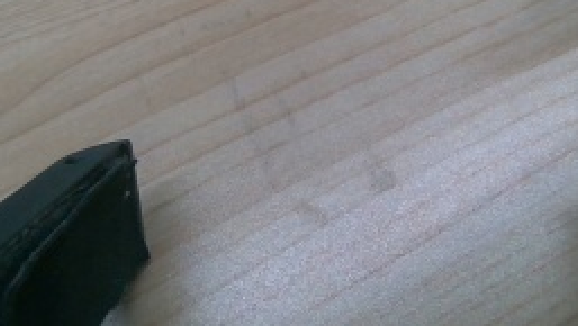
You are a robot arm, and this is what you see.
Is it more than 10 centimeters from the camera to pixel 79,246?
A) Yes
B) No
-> B
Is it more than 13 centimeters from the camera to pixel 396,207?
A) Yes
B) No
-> B
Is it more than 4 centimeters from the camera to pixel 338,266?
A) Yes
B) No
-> A
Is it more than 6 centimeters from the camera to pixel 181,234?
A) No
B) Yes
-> B
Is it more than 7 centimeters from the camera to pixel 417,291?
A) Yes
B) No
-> A
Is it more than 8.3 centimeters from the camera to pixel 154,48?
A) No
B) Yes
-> B
